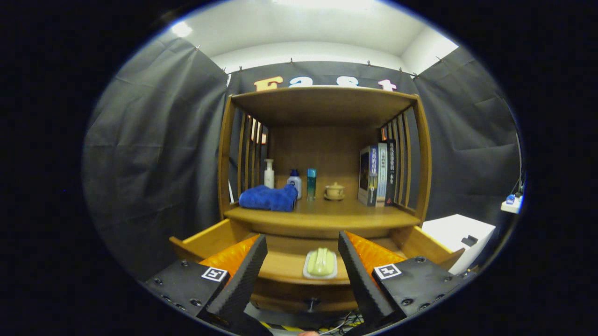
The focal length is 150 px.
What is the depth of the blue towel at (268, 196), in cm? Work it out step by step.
Physical size ≈ 17.3 cm
Edge pixels: (240, 195), (296, 198)
Size in pixels = sqrt((296 - 240)^2 + (198 - 195)^2) = 56 px
Depth = focal length * physical size / size in pixels = 150 * 17.3 / 56 = 46.3 cm
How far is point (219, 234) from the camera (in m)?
0.329
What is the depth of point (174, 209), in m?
0.664
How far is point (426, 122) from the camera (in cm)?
29.8
